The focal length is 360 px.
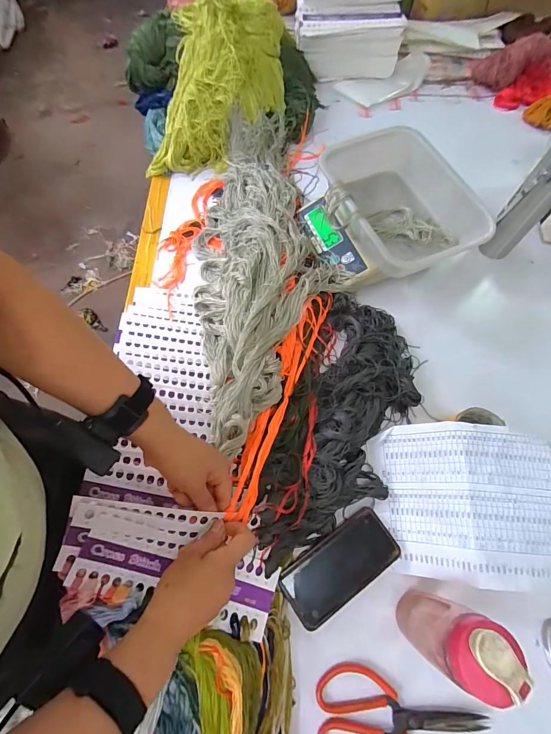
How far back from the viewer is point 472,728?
1.456 ft

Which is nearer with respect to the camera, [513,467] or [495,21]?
[513,467]

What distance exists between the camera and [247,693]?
411 millimetres

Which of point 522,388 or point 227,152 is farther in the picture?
point 227,152

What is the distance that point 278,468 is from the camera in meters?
0.518

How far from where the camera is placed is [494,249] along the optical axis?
0.716 m

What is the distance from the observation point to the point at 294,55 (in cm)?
85.5

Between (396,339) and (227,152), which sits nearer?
(396,339)

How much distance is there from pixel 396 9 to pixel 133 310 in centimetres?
97.5

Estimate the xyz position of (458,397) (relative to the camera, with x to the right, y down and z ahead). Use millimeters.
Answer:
(317, 52, 625)

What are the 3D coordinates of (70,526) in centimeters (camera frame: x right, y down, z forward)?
(-22.4, 17.5, 39.4)

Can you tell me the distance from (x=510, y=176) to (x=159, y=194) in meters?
0.788

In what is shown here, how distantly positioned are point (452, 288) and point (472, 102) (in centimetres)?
58.3

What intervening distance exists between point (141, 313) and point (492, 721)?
0.750 meters

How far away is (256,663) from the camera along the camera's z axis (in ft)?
1.409

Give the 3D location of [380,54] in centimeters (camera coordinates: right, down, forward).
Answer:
(25.5, -75.7, 87.1)

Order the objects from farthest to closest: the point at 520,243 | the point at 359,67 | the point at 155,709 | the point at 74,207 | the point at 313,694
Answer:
the point at 74,207 → the point at 359,67 → the point at 520,243 → the point at 313,694 → the point at 155,709

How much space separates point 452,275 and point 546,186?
192mm

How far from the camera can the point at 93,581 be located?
15.90 inches

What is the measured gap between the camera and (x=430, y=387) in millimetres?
624

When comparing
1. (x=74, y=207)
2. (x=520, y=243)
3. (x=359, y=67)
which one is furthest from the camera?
(x=74, y=207)

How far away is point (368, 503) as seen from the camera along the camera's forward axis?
541mm

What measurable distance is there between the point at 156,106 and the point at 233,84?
7.63 inches
